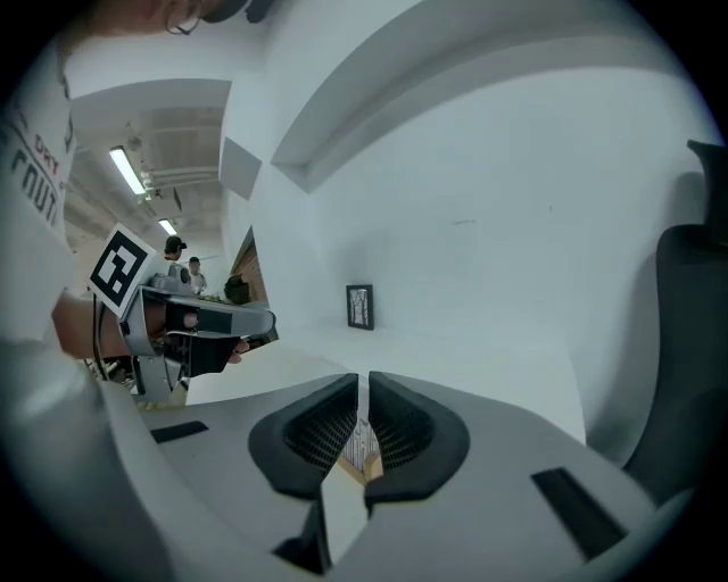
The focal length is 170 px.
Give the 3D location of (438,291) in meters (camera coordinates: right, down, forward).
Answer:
(0.179, 0.007, 0.397)

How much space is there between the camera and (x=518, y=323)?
277mm

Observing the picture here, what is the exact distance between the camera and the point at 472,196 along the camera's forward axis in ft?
0.942

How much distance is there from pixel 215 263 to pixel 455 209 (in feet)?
16.008

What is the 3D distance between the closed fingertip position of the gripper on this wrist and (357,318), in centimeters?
49.3

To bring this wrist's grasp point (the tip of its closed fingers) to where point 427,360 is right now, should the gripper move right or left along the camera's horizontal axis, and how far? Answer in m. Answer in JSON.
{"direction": "right", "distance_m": 0.149}

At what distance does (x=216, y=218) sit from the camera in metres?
3.081

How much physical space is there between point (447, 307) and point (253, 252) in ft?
6.638

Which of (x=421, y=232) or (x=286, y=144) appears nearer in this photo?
(x=421, y=232)

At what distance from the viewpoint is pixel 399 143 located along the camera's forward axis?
35.3 centimetres

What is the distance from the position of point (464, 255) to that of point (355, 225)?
1.131ft

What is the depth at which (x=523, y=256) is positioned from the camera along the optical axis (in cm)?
24.8

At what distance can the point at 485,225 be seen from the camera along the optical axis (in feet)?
0.942

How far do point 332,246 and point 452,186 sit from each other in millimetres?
462

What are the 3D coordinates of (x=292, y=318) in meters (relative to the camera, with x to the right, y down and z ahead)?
(-0.288, 0.121, 0.660)

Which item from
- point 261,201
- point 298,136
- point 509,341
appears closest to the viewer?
point 509,341

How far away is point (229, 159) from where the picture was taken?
0.542 m

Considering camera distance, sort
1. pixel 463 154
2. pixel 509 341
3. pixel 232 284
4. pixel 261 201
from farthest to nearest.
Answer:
pixel 232 284
pixel 261 201
pixel 509 341
pixel 463 154

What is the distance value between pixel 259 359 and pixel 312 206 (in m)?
0.624

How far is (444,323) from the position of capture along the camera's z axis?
0.404m

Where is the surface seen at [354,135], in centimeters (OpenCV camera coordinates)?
(-3.2, -48.1, 43.6)

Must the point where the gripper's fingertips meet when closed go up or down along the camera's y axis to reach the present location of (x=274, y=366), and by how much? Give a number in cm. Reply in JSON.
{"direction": "down", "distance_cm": 16.5}

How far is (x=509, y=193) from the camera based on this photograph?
0.779 feet

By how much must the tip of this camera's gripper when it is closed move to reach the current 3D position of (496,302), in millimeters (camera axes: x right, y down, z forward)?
(279, -24, 197)

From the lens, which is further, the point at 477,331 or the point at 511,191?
the point at 477,331

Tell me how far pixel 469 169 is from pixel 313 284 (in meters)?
0.655

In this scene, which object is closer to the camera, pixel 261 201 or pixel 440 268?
pixel 440 268
